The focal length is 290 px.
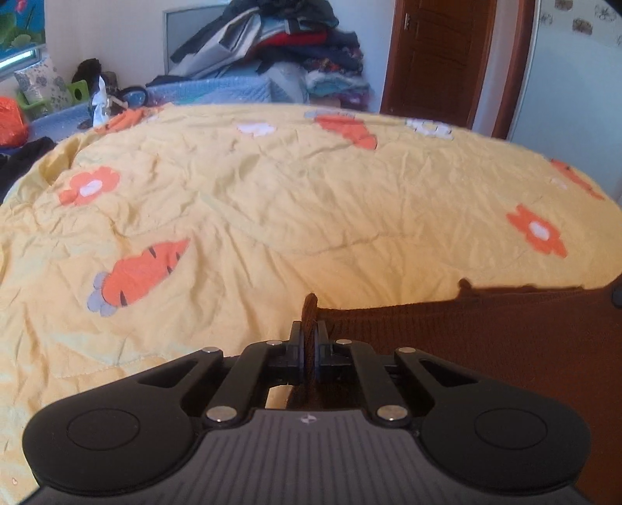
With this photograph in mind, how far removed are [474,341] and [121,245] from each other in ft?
0.930

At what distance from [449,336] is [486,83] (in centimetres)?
266.8

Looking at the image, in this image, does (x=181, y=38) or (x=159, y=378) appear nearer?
(x=159, y=378)

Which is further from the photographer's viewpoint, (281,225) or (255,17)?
(255,17)

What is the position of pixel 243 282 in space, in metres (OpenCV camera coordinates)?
(-0.045, 0.018, 0.198)

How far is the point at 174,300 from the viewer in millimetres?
182

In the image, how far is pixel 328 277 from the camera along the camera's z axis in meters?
0.210

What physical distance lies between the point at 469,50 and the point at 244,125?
8.010 feet

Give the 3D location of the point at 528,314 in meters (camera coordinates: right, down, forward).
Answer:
(0.172, 0.045, 0.174)

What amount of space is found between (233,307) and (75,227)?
0.669 ft

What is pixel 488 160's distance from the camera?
410 mm

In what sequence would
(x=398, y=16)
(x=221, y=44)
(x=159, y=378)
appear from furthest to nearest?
(x=398, y=16)
(x=221, y=44)
(x=159, y=378)

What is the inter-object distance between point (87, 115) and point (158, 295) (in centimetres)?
86.7

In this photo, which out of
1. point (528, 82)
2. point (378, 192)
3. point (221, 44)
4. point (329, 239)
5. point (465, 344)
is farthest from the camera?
point (221, 44)

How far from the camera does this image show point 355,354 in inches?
3.59

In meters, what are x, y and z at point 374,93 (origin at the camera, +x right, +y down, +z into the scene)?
(0.536, -1.309, 2.012)

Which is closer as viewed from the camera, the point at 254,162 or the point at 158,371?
the point at 158,371

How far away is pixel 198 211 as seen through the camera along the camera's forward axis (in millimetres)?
251

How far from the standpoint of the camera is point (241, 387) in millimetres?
69

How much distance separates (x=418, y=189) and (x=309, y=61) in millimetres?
1662

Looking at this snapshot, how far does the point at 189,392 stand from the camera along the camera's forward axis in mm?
66

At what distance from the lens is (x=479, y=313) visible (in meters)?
0.178

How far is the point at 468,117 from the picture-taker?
2106 millimetres
